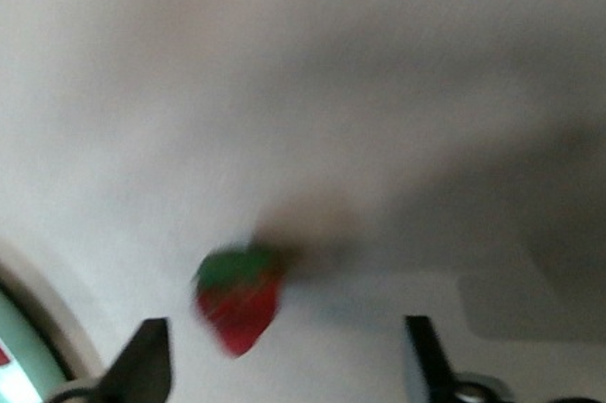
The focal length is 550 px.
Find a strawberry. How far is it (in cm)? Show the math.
Location: (237, 279)
Edge pixels: (215, 252), (267, 327)
Span in pixels = √((267 - 215)² + (327 - 252)²) = 91 px
Actual span ≈ 3.4 cm
Depth = focal length × actual span / span in pixels = 550 × 3.4 / 91 = 20.5 cm
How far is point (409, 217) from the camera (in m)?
0.16
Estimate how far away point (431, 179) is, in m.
0.15
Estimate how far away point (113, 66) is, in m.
0.21
